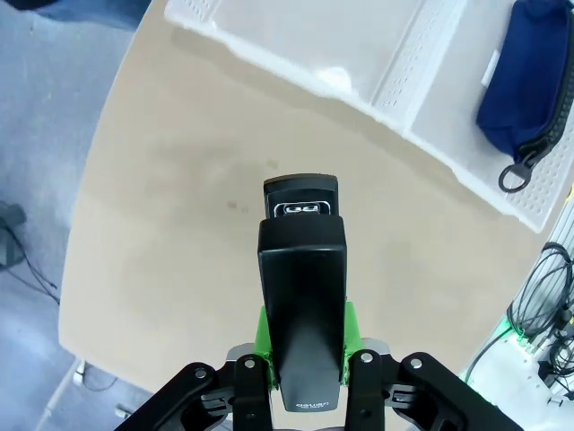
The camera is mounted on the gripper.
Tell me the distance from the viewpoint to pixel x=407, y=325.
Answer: 0.400 metres
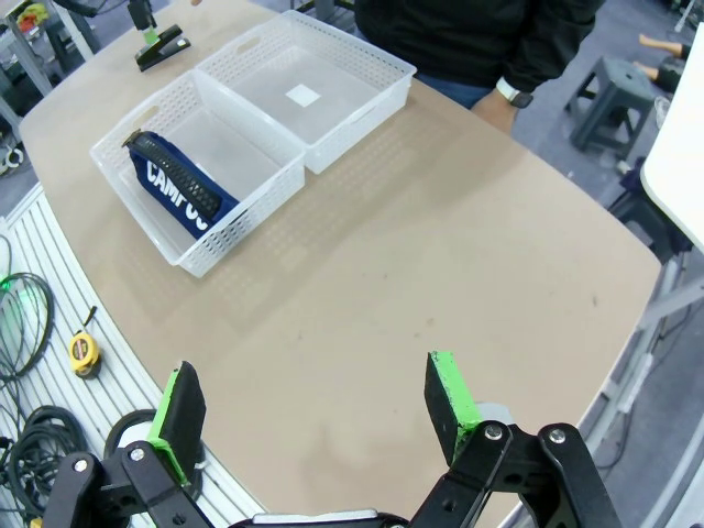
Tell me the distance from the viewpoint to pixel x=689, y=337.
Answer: 1.091 metres
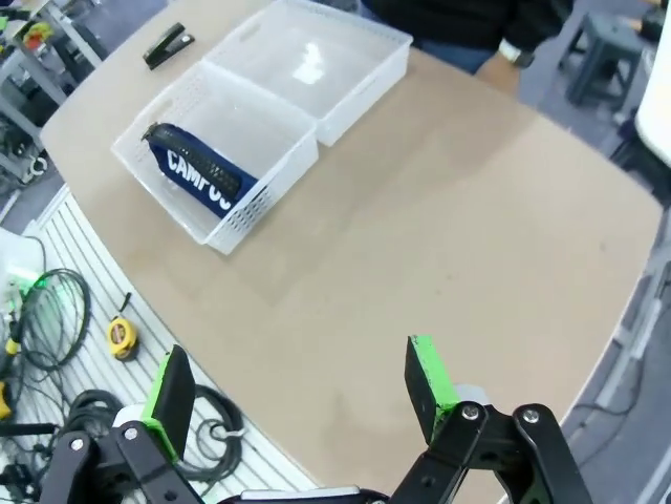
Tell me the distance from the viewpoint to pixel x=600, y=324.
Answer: 0.371 metres
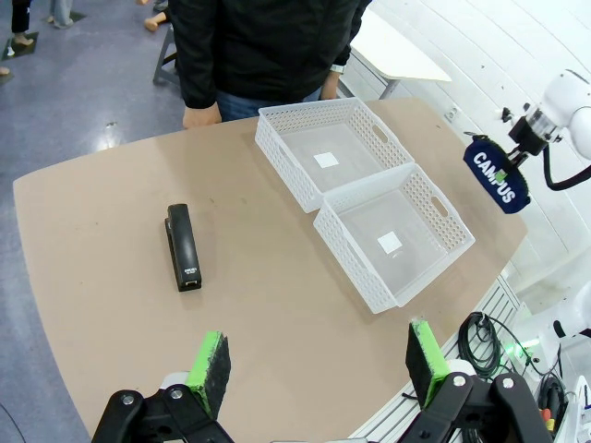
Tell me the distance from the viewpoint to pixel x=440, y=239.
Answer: 0.692 metres
